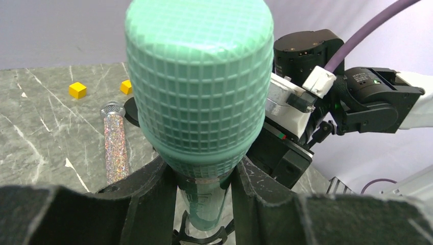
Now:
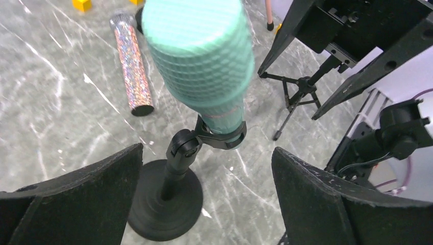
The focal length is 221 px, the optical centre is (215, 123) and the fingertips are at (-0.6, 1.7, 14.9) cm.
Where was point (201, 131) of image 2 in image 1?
[185, 235]
